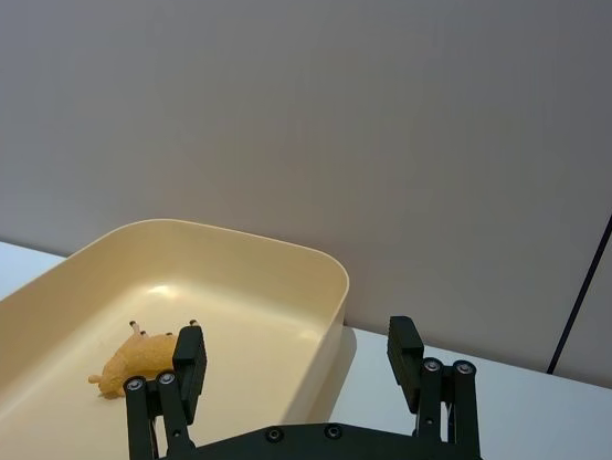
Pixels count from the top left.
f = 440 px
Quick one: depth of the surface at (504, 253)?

The camera is 0.323 metres from the surface at (504, 253).

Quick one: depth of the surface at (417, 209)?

The camera is 0.330 metres from the surface at (417, 209).

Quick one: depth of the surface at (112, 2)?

The camera is 0.327 metres from the surface at (112, 2).

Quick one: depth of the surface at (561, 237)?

The camera is 0.302 metres from the surface at (561, 237).

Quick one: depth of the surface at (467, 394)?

The camera is 0.142 metres from the surface at (467, 394).

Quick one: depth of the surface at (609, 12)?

The camera is 0.233 metres from the surface at (609, 12).

